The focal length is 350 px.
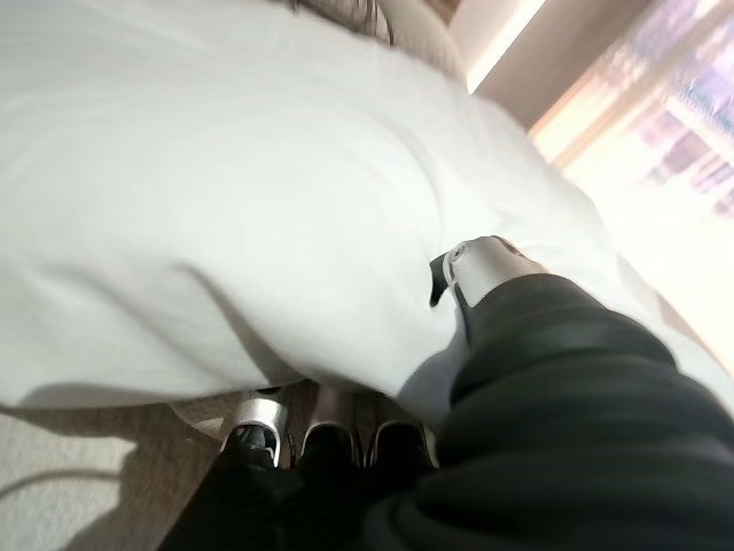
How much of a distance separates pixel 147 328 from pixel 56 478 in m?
0.112

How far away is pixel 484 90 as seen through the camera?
257.7 cm

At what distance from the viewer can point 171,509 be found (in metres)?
0.141

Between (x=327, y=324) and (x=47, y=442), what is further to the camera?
(x=47, y=442)

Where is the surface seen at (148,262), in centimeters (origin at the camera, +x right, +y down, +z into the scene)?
(-4.3, -0.3, 7.1)

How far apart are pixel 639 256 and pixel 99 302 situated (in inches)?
122.28

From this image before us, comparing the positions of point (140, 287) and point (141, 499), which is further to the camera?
point (141, 499)

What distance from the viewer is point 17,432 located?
0.136 meters

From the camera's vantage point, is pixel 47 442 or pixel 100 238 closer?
pixel 100 238

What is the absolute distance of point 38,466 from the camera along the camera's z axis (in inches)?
5.23

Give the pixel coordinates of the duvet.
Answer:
(229, 230)

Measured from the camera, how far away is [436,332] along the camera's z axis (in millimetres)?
82

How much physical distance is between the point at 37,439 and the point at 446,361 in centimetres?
16.5

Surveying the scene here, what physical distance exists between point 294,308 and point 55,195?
53mm

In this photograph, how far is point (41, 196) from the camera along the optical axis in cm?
7.1

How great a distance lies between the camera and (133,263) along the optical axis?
7.0 cm

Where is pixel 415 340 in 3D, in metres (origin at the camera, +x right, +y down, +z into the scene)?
(0.013, 0.014, 0.082)

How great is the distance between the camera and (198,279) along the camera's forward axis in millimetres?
73
